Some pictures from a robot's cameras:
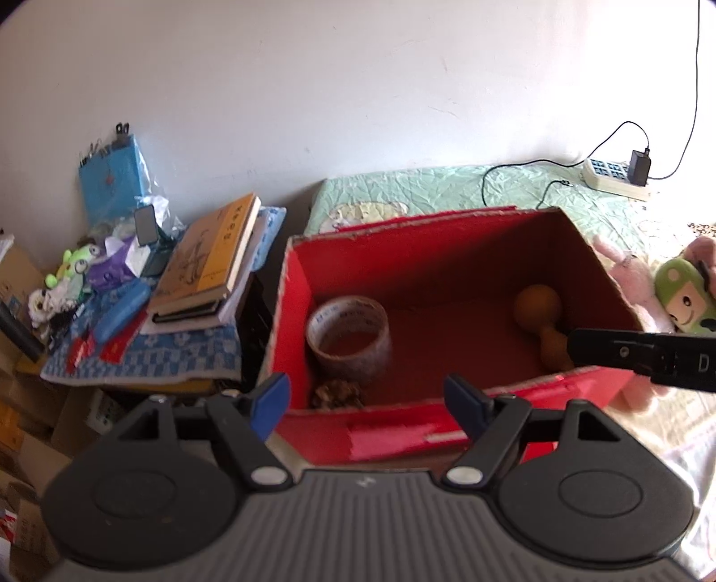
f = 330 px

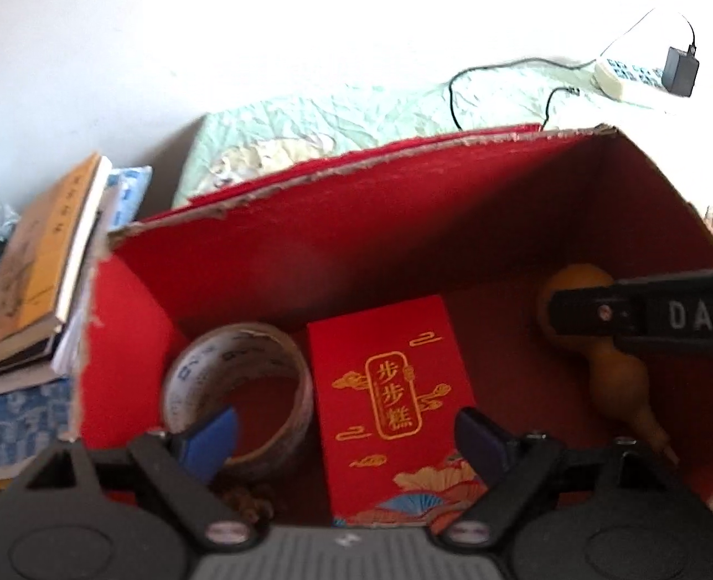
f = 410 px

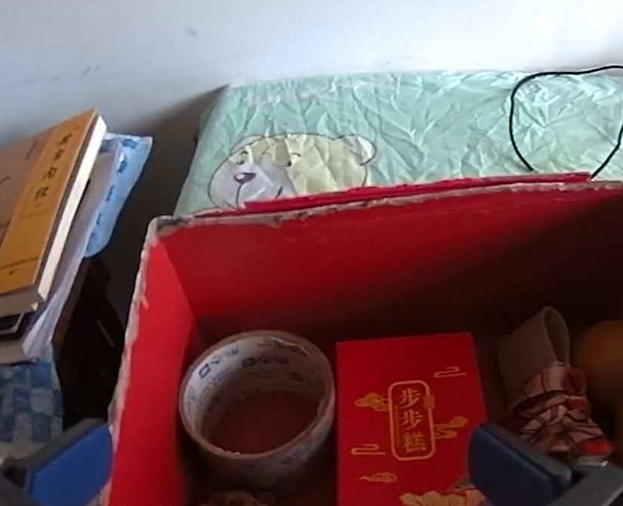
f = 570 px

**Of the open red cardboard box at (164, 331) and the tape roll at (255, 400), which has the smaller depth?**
open red cardboard box

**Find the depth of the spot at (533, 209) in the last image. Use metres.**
0.284

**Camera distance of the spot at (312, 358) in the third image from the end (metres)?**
0.332

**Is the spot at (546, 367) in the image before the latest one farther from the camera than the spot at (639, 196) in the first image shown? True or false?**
False

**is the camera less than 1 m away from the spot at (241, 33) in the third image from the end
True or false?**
True

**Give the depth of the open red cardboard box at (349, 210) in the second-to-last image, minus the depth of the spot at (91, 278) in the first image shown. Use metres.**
-0.364

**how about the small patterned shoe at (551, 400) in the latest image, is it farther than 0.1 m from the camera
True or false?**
True

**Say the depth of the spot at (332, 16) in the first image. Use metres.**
0.458

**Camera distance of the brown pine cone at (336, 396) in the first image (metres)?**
0.297

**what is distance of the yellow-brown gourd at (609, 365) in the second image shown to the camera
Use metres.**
0.202

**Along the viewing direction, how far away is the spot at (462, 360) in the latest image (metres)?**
0.300

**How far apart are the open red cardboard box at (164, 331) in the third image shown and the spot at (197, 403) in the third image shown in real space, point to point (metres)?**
0.051

